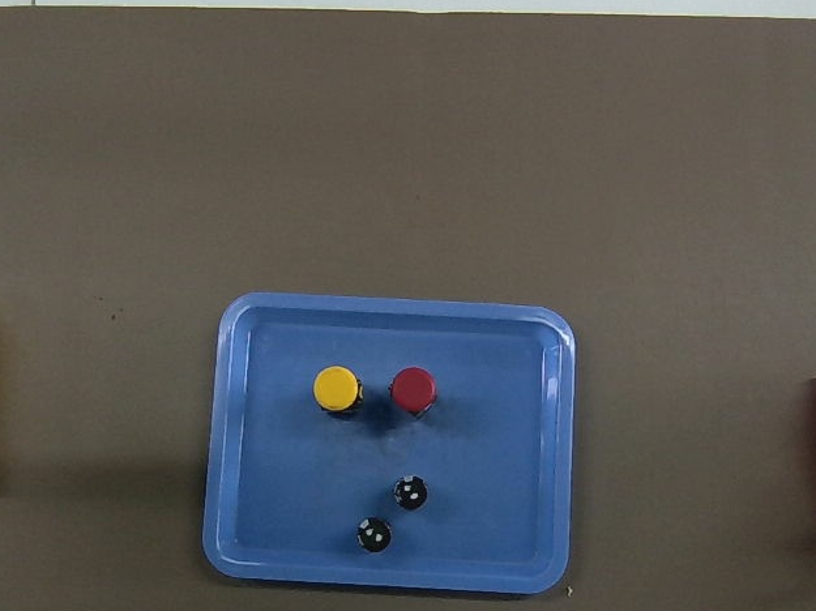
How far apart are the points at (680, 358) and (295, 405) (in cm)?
37.2
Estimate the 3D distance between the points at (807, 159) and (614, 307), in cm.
24.3
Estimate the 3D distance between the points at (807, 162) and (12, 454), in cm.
82.0
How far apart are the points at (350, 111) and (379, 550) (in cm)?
43.0
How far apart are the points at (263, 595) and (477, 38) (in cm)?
58.3
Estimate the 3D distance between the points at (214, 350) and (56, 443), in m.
0.174
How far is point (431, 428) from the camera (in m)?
0.848
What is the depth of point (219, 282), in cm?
87.6
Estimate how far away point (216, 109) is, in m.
0.889
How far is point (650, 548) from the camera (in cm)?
84.3
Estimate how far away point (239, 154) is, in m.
0.886
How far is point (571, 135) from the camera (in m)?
0.885
